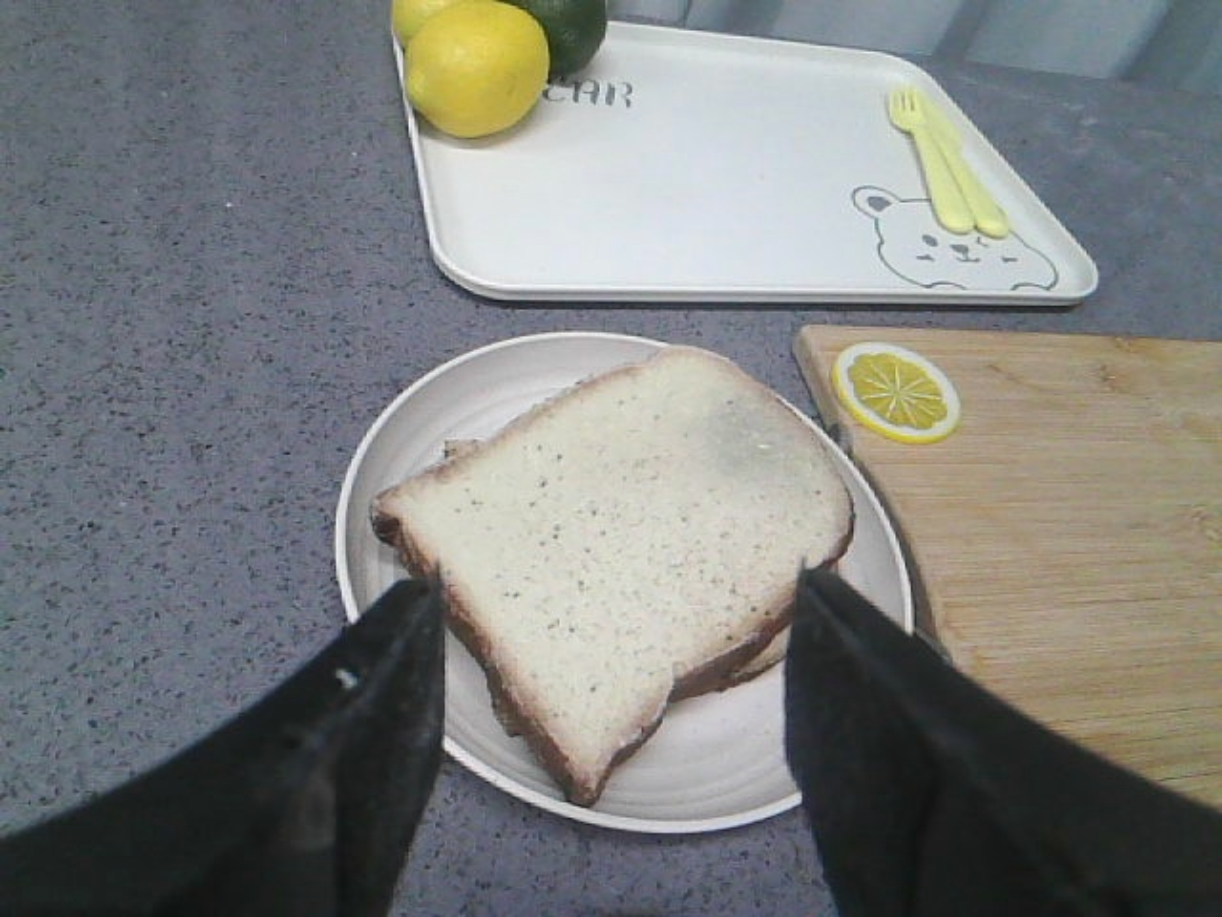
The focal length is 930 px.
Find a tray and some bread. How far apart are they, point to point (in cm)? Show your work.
Tray: pixel (711, 167), depth ≈ 55.0 cm
Bread: pixel (617, 545), depth ≈ 29.3 cm
Difference across the image ≈ 19.5 cm
Depth difference = 55.0 - 29.3 = 25.7 cm
Straight-line distance = √(difference across the image² + depth difference²) = √(19.5² + 25.7²) = 32.3 cm
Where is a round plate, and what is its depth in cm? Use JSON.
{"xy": [711, 772], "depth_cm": 29.6}
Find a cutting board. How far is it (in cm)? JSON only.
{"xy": [1058, 524], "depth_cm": 39.8}
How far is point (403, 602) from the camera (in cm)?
10.5
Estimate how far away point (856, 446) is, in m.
0.395
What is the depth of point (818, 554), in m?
0.301
